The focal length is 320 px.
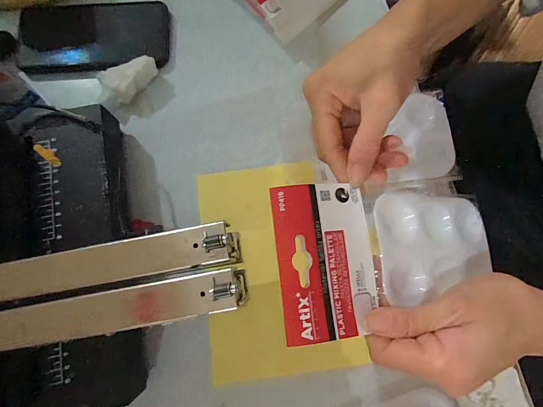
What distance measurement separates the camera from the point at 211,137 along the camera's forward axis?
0.332 meters

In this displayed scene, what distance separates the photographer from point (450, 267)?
0.241 metres

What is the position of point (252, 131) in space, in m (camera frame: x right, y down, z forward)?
(-0.020, -0.076, 0.334)

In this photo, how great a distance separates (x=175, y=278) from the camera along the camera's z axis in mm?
196

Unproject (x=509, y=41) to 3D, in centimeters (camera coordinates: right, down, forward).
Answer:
(38.6, -26.2, 51.6)

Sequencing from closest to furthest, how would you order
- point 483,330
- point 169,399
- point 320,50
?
point 483,330, point 169,399, point 320,50

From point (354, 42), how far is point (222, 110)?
0.165m

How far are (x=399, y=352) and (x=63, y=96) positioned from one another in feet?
1.317

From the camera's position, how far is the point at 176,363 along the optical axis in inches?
11.36

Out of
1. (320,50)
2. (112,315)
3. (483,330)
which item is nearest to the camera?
(483,330)

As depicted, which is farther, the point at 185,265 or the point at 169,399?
the point at 169,399

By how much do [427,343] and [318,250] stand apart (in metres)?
0.082

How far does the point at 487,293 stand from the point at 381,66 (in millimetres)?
151

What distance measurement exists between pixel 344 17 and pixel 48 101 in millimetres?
342

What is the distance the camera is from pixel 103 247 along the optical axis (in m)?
0.205

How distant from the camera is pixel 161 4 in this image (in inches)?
14.29

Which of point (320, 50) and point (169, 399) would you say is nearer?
point (169, 399)

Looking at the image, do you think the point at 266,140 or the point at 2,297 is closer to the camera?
the point at 2,297

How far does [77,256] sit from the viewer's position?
0.204 m

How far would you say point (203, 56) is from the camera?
357 mm

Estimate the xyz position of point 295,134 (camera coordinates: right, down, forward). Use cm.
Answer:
(2.5, -7.1, 32.8)

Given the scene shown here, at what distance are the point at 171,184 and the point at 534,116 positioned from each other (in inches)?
13.94

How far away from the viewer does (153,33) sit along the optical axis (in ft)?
1.189
